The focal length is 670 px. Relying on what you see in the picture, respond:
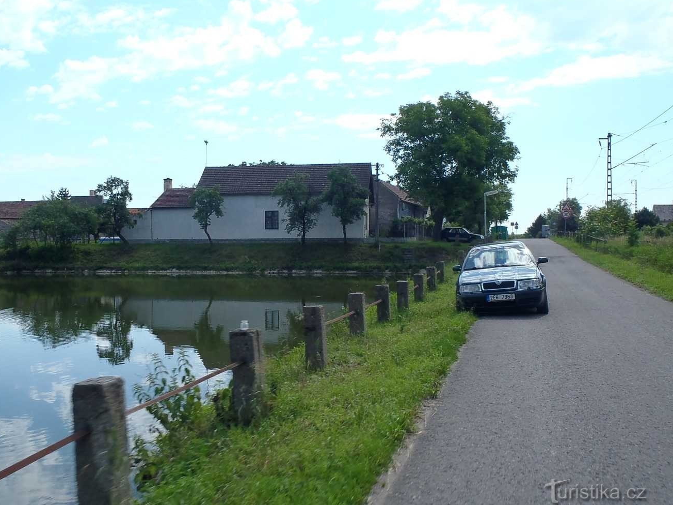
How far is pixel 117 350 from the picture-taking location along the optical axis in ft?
49.8

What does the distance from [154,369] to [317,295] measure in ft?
62.6

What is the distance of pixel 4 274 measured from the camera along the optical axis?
48945mm

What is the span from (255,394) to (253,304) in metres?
19.8

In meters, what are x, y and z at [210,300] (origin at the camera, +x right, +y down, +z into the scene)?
(-5.51, 2.09, 28.87)

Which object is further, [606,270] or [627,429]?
[606,270]

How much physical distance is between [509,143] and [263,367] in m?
52.7

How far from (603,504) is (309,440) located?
2.48 metres

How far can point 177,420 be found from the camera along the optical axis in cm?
770

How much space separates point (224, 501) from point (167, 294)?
1117 inches

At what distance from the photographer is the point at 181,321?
2129 cm

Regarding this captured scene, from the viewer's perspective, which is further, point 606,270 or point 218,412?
point 606,270

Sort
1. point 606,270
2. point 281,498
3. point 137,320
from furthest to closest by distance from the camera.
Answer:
point 606,270, point 137,320, point 281,498

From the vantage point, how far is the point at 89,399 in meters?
4.29

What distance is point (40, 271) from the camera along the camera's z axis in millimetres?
49571

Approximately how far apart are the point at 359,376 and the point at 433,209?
50.8 meters

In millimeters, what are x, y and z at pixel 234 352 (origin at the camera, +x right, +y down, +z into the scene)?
(-1058, 1032, 6839)

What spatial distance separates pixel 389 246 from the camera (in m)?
50.1

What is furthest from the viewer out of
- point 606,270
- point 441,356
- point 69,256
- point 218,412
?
point 69,256

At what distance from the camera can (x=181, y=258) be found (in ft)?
166

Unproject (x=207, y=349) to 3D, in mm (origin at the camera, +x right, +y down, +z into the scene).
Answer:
(-2975, 2237, 15269)

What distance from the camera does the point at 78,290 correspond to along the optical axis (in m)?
35.3

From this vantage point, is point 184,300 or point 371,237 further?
point 371,237
